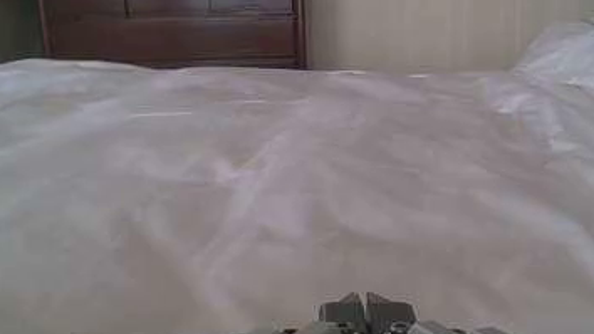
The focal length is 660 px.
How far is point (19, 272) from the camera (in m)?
0.397
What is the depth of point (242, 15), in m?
2.779
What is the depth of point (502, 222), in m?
0.465
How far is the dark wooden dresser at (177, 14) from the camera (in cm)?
284.2
